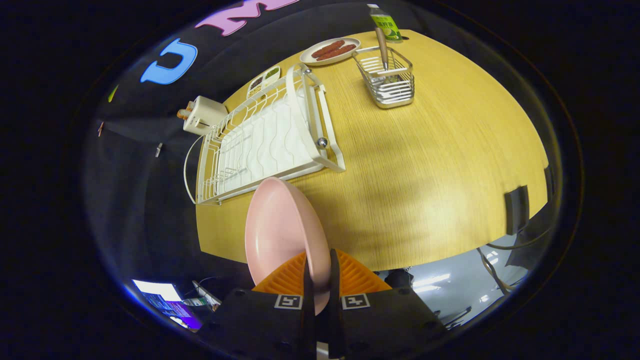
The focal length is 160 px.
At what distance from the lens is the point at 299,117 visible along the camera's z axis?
0.169m

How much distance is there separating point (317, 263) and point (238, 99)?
2.331ft

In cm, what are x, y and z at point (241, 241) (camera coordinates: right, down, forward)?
(-20.8, 15.8, 35.5)

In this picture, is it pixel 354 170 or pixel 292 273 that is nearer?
pixel 292 273

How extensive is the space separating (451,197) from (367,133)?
6.85 inches

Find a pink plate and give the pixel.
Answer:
(280, 230)

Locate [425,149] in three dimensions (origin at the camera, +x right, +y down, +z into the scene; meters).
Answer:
(0.151, -0.063, 0.203)

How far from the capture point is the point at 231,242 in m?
0.378

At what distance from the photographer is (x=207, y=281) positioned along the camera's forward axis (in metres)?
0.615

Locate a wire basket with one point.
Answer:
(387, 79)

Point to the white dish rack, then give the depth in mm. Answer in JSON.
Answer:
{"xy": [259, 139], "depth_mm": 370}

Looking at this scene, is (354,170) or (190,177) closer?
(354,170)

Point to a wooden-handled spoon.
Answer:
[382,48]

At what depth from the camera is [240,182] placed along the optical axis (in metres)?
0.380

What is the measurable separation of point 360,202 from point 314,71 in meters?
0.410

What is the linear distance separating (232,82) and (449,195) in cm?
88.3

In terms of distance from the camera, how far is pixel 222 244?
1.329 feet

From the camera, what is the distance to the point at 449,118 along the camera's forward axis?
0.605 feet

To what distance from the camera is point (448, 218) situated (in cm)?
17.5

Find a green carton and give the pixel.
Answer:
(385, 23)

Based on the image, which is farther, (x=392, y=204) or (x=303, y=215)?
(x=392, y=204)

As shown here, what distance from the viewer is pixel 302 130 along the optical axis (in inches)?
6.77

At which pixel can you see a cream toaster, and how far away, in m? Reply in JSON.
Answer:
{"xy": [202, 114], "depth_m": 0.384}
